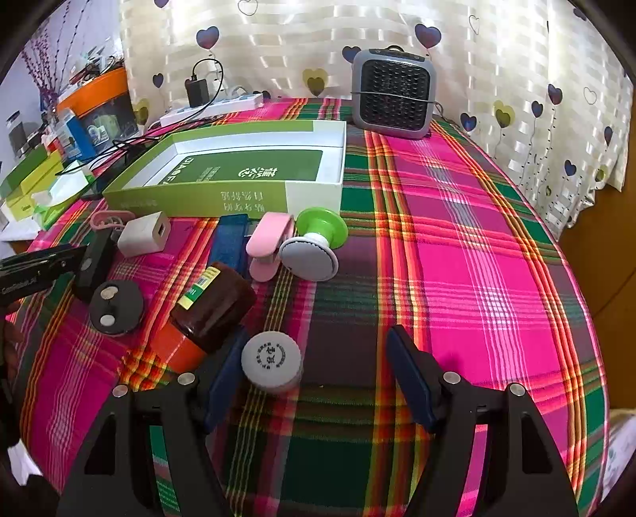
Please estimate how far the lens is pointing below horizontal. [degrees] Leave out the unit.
48
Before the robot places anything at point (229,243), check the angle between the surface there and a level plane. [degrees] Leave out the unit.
2
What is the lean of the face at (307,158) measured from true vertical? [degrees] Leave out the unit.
89
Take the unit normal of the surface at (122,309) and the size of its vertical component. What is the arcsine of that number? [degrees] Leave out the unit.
61
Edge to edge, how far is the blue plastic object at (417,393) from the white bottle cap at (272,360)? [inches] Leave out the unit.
1.6
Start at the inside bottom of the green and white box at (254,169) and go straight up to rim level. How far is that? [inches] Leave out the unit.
1.3
